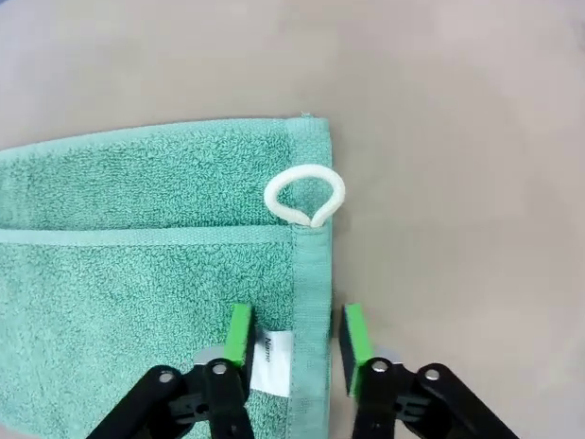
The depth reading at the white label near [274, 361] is 151mm.
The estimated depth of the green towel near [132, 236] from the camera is 151mm.
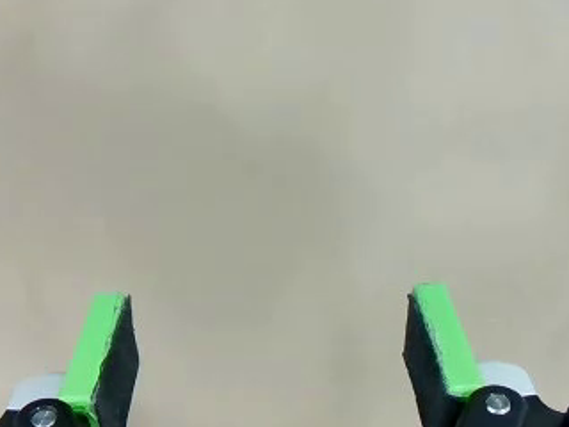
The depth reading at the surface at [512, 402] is 103mm.
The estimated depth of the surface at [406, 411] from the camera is 365mm.
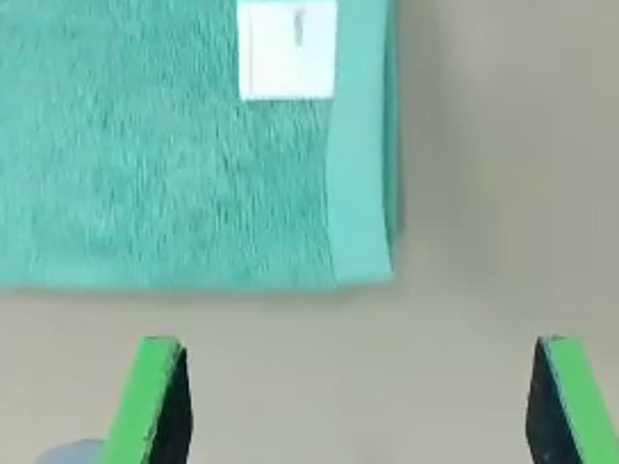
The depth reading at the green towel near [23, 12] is 277mm.
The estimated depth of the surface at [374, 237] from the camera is 261mm.
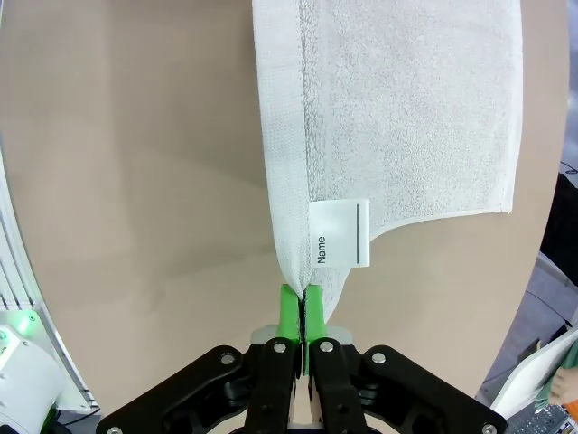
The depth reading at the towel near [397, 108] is 243mm.
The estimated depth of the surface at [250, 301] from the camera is 284mm.
